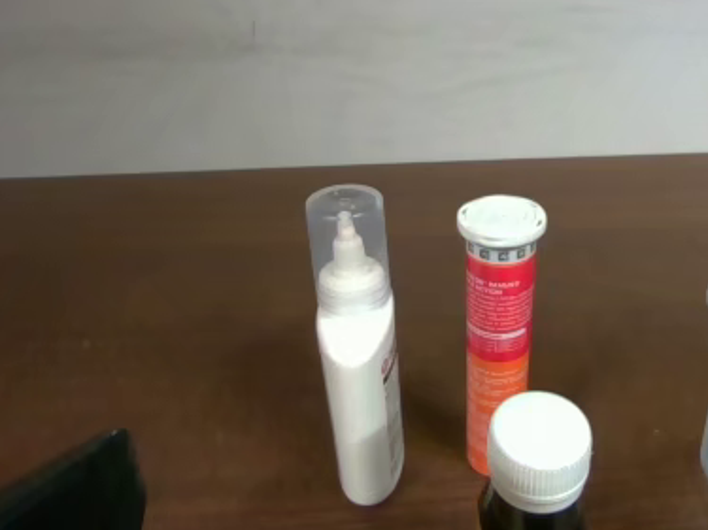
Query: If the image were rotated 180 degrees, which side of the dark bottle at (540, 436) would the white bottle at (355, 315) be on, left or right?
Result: right
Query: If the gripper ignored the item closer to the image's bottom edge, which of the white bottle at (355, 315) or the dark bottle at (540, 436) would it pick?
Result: the white bottle
